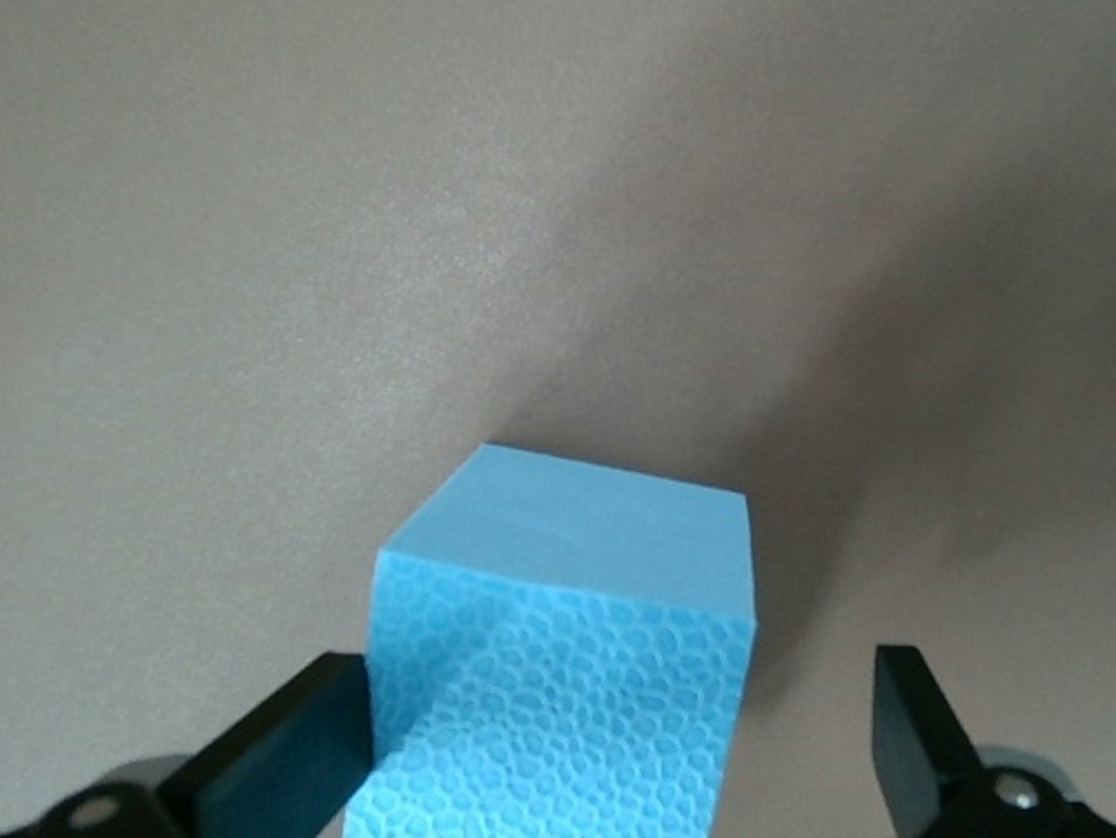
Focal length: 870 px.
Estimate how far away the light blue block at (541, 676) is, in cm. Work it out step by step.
Actual size ≈ 5.9 cm
Edges: (367, 655), (739, 700)
Size in pixels = √((739 − 367)² + (700 − 655)²) = 375 px
Depth = focal length × actual size / size in pixels = 870 × 5.9 / 375 = 13.7 cm
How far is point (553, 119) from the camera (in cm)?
18.1
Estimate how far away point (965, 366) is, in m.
0.18
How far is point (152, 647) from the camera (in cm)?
20.2
